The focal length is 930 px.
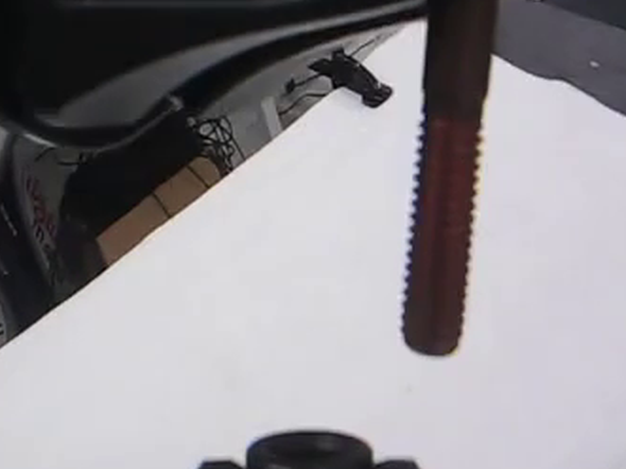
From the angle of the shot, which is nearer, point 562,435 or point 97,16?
point 97,16

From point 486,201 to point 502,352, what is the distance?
116 mm

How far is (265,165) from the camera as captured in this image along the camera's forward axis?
24.60 inches

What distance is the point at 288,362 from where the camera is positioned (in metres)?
0.47

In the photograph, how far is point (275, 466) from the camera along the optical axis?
10.2cm

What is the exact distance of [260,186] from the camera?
60.6 cm

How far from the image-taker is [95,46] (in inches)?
4.63

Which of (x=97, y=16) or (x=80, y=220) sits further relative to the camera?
(x=80, y=220)

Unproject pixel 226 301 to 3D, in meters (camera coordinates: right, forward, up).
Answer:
(-0.049, 0.523, -0.038)

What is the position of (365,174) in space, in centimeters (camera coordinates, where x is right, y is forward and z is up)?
(3.3, 57.6, 3.7)

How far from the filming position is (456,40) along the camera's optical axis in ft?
0.33

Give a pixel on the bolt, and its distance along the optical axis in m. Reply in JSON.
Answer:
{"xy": [441, 190], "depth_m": 0.103}

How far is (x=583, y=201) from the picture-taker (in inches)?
19.23

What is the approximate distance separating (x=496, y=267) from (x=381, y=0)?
14.87 inches

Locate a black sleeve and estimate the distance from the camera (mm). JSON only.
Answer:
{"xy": [311, 460], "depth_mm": 102}

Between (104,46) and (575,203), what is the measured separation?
40.6 cm

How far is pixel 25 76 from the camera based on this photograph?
122 millimetres

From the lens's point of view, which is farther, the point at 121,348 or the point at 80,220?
the point at 80,220

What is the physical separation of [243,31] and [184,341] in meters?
0.41
